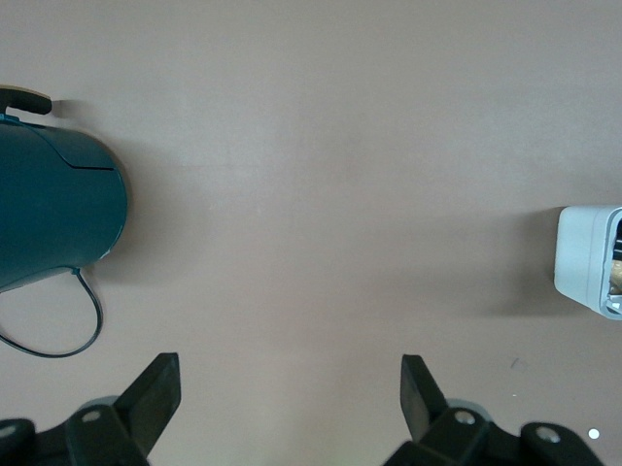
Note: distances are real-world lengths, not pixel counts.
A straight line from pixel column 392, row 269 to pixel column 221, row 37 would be 45.3 centimeters long.
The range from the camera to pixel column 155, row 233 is 62.7 centimeters.
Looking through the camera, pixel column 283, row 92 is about 58.5 centimeters away.
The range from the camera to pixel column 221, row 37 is 57.6 centimeters.
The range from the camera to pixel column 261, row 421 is 67.0 centimeters.
